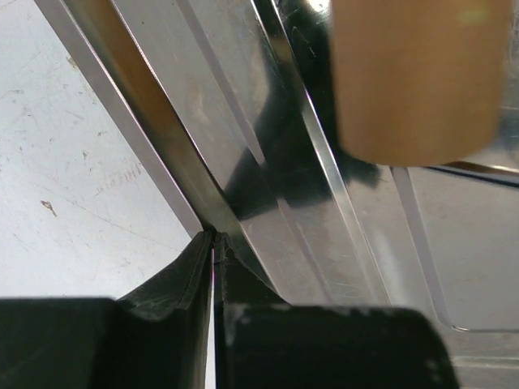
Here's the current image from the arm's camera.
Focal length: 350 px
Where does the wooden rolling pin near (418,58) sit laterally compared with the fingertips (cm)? right: 4
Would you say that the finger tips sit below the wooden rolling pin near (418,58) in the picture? yes
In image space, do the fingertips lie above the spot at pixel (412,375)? yes
